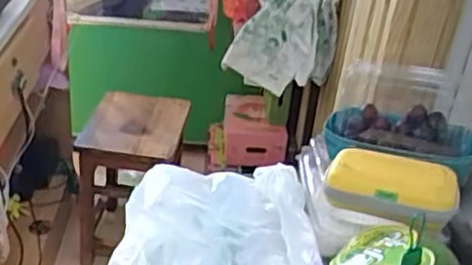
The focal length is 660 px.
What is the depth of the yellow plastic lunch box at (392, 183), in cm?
79.3
